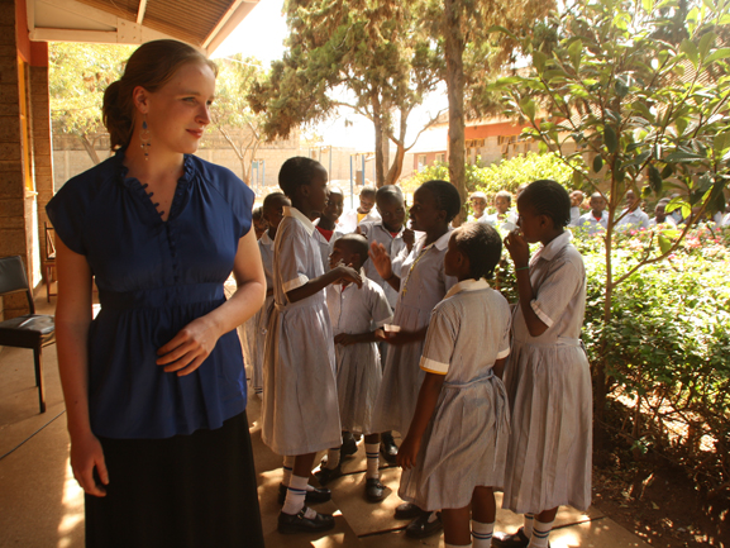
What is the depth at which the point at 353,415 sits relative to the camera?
130 inches

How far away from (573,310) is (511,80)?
4.02 ft

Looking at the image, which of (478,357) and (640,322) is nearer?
(478,357)

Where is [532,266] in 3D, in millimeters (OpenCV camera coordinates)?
(799, -36, 2618)

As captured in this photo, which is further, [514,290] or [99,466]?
[514,290]

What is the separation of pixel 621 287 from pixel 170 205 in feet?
9.89

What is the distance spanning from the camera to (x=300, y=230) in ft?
8.93

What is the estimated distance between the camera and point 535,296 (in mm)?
2455

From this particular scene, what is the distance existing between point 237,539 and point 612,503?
8.21ft

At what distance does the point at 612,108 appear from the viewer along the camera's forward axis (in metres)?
3.45

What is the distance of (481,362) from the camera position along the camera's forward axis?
2246mm

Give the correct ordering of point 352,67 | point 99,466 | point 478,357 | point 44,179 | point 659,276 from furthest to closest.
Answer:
point 352,67
point 44,179
point 659,276
point 478,357
point 99,466

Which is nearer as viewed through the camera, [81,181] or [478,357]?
[81,181]

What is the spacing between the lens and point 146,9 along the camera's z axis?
7019mm

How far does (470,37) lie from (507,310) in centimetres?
724

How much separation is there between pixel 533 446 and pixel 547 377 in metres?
0.33

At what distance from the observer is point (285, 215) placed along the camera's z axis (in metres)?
2.79

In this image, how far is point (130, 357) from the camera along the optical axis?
1.34 meters

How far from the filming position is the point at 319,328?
277 centimetres

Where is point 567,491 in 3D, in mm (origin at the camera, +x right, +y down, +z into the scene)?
(924, 994, 2502)

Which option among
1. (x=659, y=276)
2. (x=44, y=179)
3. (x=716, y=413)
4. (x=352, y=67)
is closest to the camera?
(x=716, y=413)

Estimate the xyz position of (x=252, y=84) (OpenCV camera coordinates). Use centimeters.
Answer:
(-372, -626, 1778)

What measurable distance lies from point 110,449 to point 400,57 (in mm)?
14683
